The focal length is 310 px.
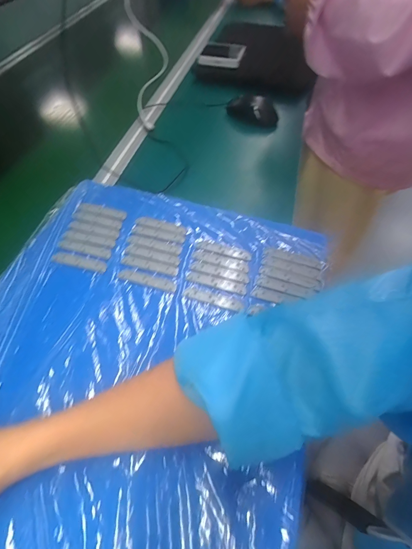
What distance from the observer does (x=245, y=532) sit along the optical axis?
26.0cm

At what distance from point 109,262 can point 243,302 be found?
187 millimetres

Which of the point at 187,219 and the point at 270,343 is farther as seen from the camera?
the point at 187,219

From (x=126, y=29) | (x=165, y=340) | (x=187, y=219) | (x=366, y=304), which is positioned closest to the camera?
(x=366, y=304)

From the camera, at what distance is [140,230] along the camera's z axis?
0.45m

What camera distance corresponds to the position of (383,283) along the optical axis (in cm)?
23.8

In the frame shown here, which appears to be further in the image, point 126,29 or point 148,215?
point 126,29

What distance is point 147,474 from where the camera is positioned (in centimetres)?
28.0

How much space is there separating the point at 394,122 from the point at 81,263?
61.2 cm

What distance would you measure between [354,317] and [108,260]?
12.36 inches

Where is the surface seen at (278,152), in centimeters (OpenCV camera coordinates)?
(15.3, -25.6, 65.3)

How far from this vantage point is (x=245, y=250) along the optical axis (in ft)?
1.42

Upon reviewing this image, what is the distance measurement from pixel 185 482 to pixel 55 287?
272 millimetres

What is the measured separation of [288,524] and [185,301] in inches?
9.29

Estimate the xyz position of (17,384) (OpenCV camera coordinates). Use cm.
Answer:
(-19.9, 11.6, 32.7)

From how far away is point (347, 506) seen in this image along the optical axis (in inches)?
15.59

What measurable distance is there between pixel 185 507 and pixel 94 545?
7.8cm

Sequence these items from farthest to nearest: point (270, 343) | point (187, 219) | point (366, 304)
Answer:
point (187, 219) > point (270, 343) > point (366, 304)

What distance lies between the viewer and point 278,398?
0.803ft

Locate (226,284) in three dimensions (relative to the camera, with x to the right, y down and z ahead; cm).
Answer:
(2.7, 1.3, 40.2)

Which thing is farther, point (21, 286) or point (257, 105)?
point (257, 105)

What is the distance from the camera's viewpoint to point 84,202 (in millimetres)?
487

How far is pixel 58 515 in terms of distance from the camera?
0.27 m
